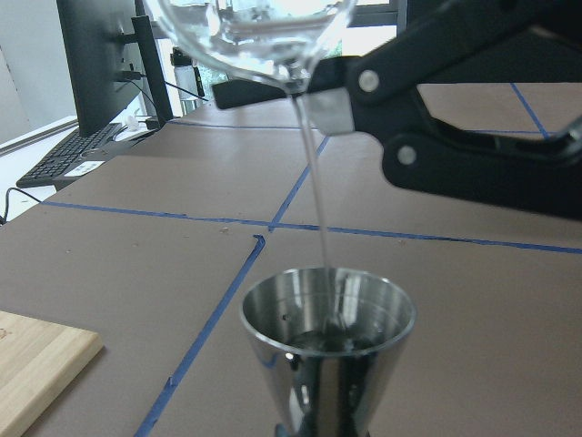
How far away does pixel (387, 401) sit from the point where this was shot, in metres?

0.323

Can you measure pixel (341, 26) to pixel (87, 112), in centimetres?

86.6

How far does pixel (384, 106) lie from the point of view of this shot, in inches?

4.4

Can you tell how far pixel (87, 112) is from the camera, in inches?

32.9

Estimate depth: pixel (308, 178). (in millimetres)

685

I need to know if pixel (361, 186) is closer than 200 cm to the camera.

yes

